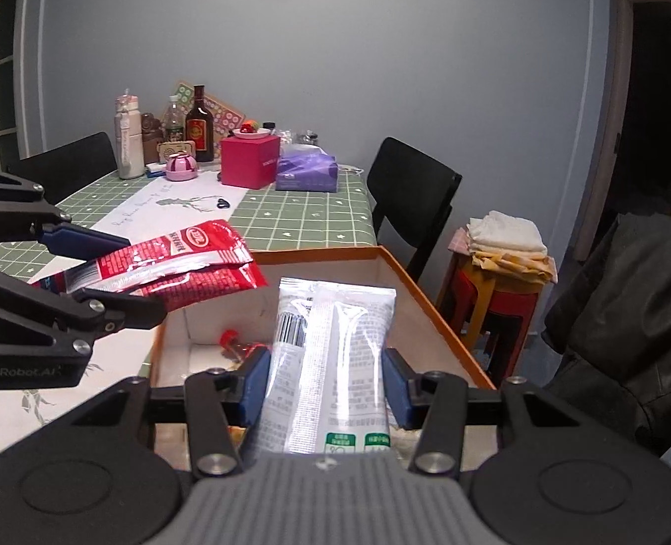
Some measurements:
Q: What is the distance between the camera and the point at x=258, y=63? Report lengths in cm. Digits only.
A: 102.2
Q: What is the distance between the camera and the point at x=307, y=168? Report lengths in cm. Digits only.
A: 87.3
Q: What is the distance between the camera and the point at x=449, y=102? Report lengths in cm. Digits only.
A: 107.8
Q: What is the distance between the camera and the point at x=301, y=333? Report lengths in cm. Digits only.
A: 15.3
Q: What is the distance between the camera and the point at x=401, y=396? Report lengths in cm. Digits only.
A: 10.5
